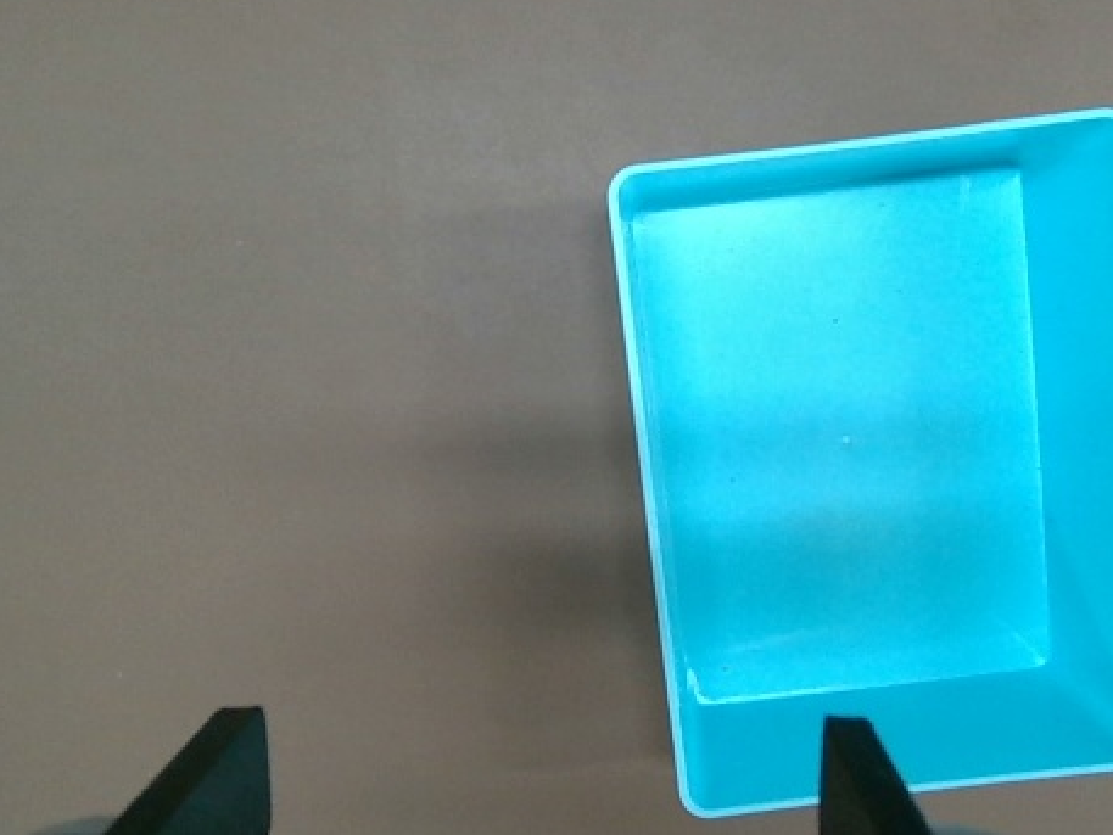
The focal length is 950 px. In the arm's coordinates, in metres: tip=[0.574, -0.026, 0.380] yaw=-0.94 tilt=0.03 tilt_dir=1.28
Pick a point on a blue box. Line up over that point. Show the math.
Blue box: pixel (887, 329)
Where the gripper would land: (600, 436)
Error right in the image ≈ 0.165 m
Error up in the image ≈ 0.060 m
Image right, in the arm's axes = (cos(yaw), sin(yaw)) = (cos(-0.94), sin(-0.94)) = (0.590, -0.808)
Image up, in the arm's axes = (-sin(yaw), cos(yaw)) = (0.808, 0.590)
Move = error right · image right + error up · image up = 0.165 · (0.590, -0.808) + 0.060 · (0.808, 0.590) = (0.146, -0.098) m
Goal = tip + move = (0.574, -0.026) + (0.146, -0.098) = (0.720, -0.124) m
Distance to move = √(0.146² + (-0.098)²) = 0.176 m
Lined up before moving (within 0.02 m)? 0.176 ≥ 0.02, so no
